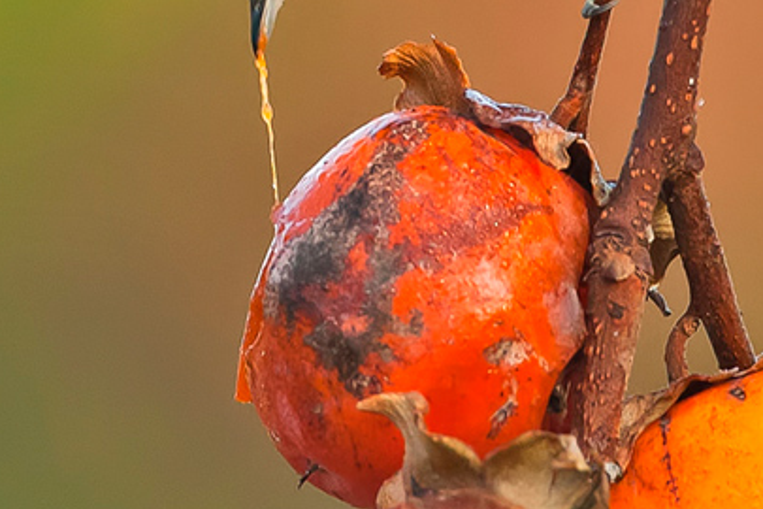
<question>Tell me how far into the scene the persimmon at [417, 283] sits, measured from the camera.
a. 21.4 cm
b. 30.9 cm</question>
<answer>b. 30.9 cm</answer>
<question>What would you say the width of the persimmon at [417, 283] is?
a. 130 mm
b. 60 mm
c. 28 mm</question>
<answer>b. 60 mm</answer>
